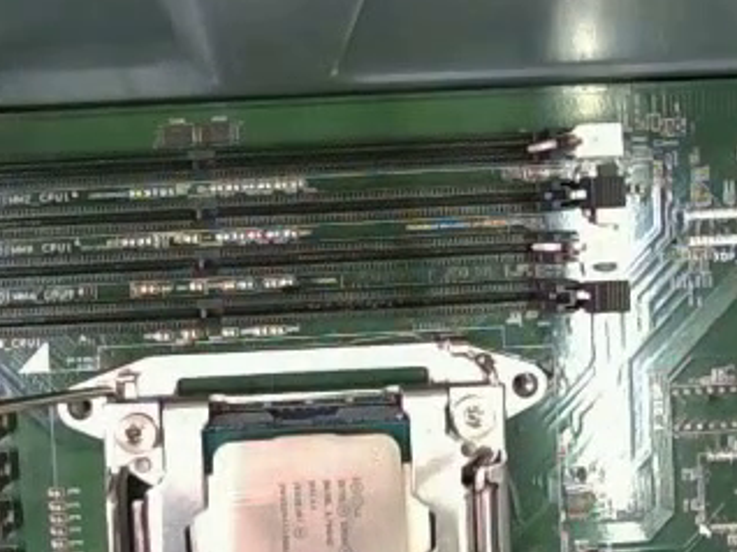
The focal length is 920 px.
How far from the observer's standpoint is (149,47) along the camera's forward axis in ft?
0.48

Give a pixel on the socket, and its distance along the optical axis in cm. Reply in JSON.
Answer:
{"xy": [130, 534], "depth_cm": 19.0}

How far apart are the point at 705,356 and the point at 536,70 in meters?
0.07

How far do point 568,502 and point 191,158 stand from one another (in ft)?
0.36

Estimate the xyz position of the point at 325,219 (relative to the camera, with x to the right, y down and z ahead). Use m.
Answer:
(-0.009, -0.012, 0.193)

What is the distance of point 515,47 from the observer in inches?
6.38

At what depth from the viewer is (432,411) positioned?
7.54 inches

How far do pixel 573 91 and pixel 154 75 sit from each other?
88 mm

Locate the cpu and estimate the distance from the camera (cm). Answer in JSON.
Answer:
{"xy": [297, 506], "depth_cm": 18.8}

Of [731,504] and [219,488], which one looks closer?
[219,488]

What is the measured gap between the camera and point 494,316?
0.20 m

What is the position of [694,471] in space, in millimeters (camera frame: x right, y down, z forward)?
(70, 42, 206)

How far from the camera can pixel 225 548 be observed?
18.8 cm

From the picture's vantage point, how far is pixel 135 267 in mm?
189

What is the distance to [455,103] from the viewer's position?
0.20 metres

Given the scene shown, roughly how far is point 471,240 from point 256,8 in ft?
0.28

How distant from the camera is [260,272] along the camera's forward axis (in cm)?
19.2
